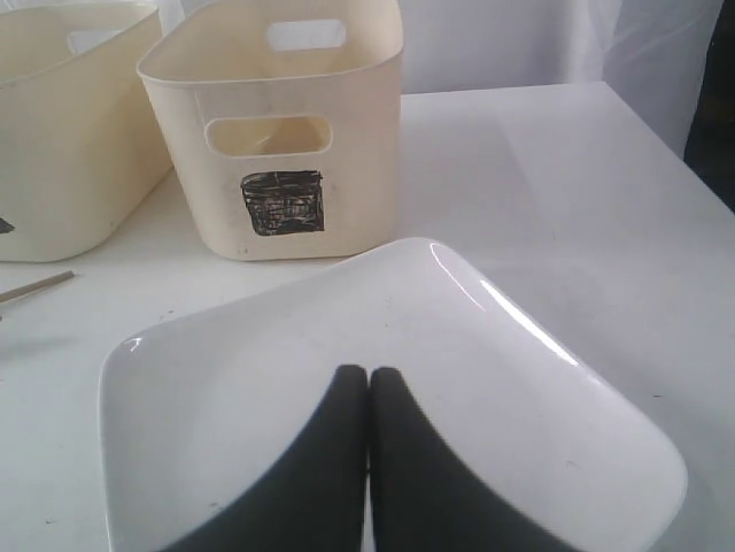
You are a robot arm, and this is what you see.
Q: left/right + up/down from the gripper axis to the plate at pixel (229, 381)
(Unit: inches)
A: left 3.0; down 4.5
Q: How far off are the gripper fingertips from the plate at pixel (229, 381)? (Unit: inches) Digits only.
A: 9.0
